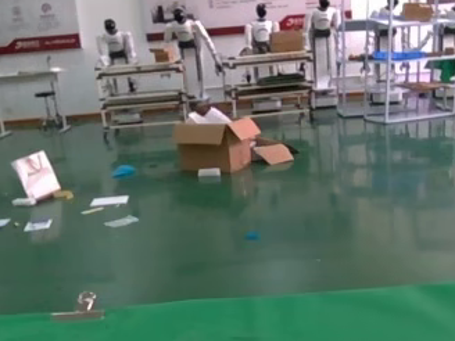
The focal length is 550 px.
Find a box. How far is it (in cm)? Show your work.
Pixel: (205, 147)
Opposite edges: (178, 150), (249, 144)
Span in the image = √((249 − 178)² + (150 − 144)²) = 71 px
True span ≈ 60.0 cm
Depth = focal length × true span ÷ span in the image = 550 × 60.0 ÷ 71 = 464.8 cm
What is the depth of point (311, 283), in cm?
271.6
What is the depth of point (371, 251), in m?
3.031
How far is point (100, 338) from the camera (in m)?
0.701
